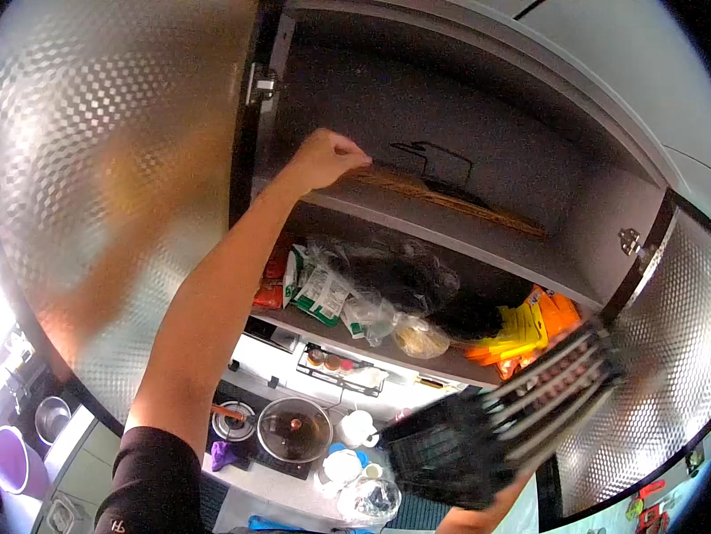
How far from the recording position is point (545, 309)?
0.544 metres

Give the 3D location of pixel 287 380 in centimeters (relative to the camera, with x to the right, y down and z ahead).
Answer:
(-34.3, 58.6, 129.8)

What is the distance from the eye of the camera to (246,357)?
136.0 centimetres

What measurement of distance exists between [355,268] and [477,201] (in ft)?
1.001

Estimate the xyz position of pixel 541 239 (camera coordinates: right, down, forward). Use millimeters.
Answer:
(439, -64, 533)

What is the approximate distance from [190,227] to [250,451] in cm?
106.4

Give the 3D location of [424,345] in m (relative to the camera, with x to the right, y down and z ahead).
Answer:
(0.146, 0.163, 0.543)

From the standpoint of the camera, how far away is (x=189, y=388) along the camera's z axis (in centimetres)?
19.7

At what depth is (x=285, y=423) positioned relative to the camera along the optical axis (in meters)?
1.124

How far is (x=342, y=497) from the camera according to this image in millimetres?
823

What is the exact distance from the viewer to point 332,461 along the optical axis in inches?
33.55

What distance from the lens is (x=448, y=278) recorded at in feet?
2.151

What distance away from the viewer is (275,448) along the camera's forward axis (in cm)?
99.7

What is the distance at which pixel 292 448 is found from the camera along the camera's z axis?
101.5 centimetres

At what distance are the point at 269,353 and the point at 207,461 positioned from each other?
71.7 cm

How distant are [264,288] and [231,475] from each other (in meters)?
1.017
